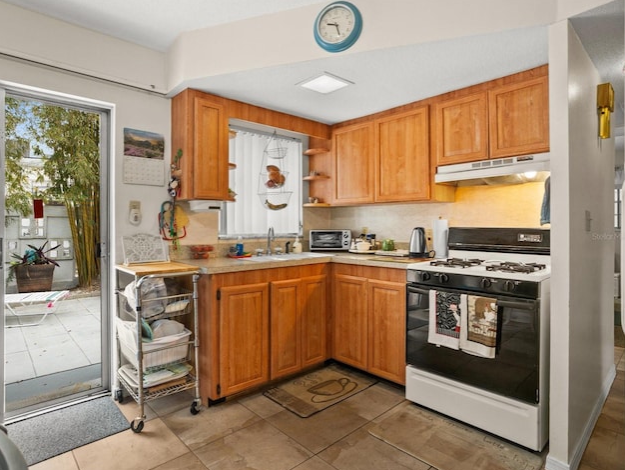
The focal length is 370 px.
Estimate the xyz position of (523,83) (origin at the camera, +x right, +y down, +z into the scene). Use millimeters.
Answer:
(1383, -990, 2430)

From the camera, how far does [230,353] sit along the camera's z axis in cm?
257

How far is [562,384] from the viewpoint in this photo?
1.91 m

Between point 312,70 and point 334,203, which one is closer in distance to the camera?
point 312,70

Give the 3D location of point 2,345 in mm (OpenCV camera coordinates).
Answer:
(-1982, 706, 2351)

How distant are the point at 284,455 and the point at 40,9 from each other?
10.0ft

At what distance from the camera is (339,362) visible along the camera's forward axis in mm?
3209

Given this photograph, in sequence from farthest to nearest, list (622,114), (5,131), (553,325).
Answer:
1. (622,114)
2. (5,131)
3. (553,325)

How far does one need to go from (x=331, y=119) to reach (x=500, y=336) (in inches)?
95.3

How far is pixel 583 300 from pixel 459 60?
5.26 ft

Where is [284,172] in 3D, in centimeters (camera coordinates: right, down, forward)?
(-29, -64, 382)

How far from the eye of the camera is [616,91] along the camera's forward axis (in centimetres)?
288

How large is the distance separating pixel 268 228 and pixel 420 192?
1509 millimetres

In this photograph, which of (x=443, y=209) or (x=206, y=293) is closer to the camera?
(x=206, y=293)

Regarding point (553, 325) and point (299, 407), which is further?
point (299, 407)

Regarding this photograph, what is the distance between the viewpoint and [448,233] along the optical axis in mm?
3004

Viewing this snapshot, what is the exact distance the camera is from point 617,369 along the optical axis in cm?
323

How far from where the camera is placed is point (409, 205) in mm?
3422

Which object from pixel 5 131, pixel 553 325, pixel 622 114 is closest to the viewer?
pixel 553 325

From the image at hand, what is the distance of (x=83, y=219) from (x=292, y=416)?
204 cm

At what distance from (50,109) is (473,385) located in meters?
3.34

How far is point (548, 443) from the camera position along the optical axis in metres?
2.10

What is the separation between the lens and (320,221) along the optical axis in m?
4.09
